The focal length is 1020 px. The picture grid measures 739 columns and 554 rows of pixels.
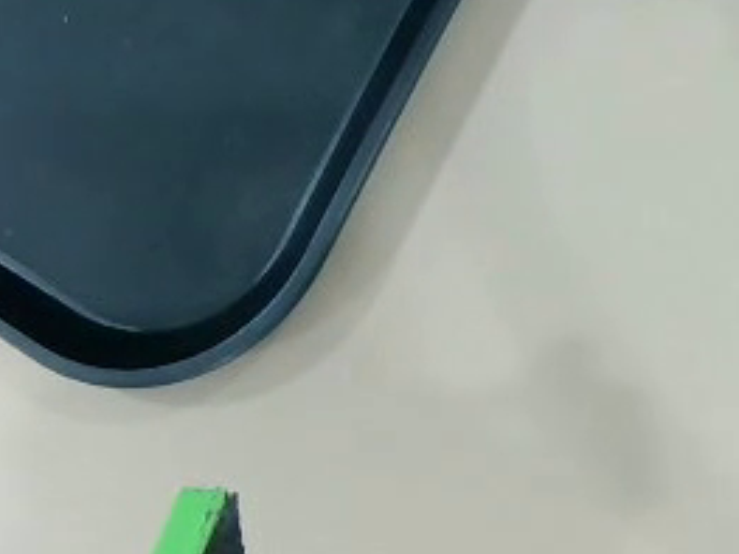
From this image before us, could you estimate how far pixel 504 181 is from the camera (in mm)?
253

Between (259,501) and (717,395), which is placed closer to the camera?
(717,395)

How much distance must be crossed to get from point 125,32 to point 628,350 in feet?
0.529

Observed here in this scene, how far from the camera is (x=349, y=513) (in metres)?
0.257

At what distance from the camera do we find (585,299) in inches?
9.72

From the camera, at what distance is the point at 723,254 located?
240 millimetres

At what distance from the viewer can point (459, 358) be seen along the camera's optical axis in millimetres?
253

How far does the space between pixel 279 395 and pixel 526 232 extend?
7.6 centimetres

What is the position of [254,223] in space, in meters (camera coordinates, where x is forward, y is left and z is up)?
(0.263, 0.030, 0.014)

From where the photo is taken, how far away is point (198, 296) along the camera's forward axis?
266 mm

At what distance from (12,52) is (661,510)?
22.0 cm

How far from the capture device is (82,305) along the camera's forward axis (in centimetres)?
27.3

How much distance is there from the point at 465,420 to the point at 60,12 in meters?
0.162

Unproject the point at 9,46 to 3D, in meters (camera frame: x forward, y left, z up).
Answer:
(0.284, 0.108, 0.066)

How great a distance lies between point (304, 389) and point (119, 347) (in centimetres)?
5.1

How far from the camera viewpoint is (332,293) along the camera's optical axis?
0.857 feet

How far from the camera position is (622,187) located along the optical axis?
246 mm

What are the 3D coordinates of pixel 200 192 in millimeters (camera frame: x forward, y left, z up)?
(267, 45, 22)
